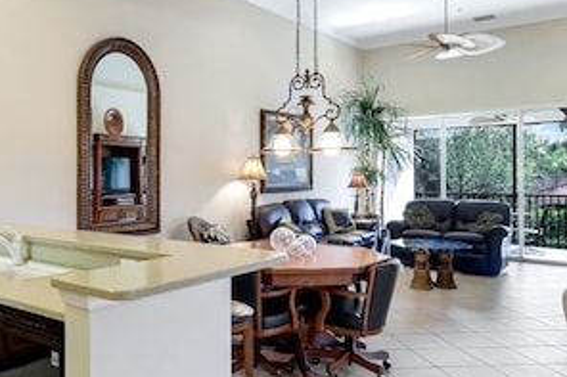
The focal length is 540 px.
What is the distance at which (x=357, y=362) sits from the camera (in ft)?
12.7

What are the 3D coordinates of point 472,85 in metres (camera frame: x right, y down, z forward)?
(2.84, -1.62, 8.90)

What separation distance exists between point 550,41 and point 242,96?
4672 mm

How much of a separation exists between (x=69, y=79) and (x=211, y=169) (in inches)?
84.9

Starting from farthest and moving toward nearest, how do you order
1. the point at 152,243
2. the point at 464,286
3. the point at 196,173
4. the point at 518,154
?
the point at 518,154 > the point at 464,286 > the point at 196,173 > the point at 152,243

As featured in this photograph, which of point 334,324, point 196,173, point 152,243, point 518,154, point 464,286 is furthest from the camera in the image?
point 518,154

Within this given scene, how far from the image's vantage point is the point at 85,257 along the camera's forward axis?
8.67 ft

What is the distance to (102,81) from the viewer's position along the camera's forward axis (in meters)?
4.64

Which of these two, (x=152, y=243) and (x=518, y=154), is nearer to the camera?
(x=152, y=243)

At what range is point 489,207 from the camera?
812cm

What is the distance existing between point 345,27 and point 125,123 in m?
4.69

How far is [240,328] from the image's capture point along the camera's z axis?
2.78 meters

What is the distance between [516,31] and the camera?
854 centimetres

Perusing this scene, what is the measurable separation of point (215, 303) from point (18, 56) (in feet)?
9.28

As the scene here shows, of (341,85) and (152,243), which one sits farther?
(341,85)

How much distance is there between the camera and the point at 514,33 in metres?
8.55

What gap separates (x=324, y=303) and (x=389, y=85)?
255 inches

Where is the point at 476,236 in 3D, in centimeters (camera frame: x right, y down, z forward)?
(248, 63, 765)

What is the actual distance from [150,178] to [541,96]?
238 inches

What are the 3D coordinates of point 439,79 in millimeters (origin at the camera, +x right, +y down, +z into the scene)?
(2422, -1764, 9111)

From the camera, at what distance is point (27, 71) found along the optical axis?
156 inches

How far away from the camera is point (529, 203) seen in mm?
8920

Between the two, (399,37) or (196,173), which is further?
(399,37)
